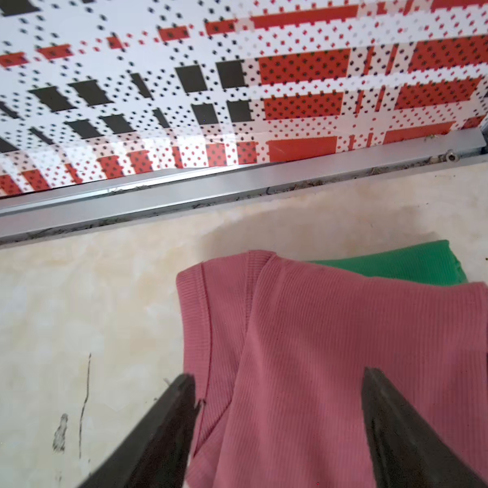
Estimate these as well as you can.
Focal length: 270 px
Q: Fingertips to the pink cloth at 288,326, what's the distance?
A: 2.0 in
